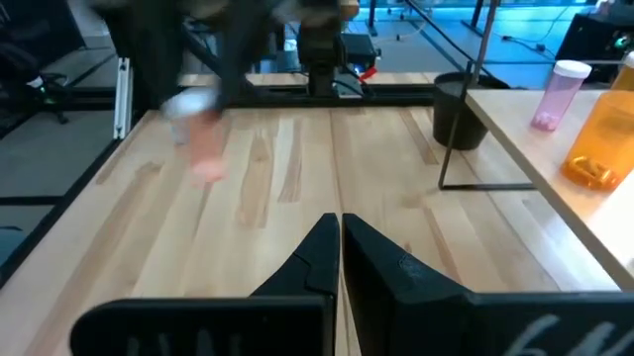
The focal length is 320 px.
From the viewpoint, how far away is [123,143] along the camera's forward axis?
1.848ft

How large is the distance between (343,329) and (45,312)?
29.7cm

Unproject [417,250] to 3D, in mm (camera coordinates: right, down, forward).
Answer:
(121, 89, 380)

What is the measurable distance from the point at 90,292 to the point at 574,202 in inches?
17.78

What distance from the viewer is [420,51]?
134.66 inches

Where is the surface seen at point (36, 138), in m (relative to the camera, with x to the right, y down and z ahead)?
(-1.930, -0.253, 2.205)

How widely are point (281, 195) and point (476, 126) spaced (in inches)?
12.72

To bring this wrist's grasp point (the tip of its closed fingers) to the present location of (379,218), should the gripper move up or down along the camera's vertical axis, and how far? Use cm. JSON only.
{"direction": "down", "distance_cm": 3.7}

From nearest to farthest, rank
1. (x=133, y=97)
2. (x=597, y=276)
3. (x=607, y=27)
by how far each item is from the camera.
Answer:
(x=597, y=276), (x=133, y=97), (x=607, y=27)

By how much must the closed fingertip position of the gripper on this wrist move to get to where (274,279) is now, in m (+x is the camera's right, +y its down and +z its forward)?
(-0.018, 0.002, -0.045)

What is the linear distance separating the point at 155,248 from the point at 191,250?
0.04 m

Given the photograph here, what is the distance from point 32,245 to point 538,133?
57.5cm

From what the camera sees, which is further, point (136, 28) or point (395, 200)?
point (395, 200)

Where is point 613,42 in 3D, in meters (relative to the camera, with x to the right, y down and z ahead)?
(2.485, -1.110, 2.652)

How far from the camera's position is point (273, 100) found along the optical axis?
2.169 feet

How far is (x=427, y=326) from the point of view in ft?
0.16

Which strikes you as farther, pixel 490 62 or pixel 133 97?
pixel 490 62

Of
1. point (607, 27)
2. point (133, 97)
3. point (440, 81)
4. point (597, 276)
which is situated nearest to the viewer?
point (597, 276)

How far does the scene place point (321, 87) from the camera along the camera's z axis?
2.155 ft

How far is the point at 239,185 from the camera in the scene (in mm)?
475

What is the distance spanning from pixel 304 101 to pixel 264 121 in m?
0.10

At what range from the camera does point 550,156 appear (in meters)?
0.28

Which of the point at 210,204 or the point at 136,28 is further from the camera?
the point at 210,204

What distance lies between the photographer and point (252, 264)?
1.200 feet

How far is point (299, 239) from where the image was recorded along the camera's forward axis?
1.291 ft

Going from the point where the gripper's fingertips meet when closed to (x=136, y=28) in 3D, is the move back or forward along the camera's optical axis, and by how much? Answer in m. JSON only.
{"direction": "forward", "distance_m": 0.086}

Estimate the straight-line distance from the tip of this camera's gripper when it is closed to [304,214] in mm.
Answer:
322
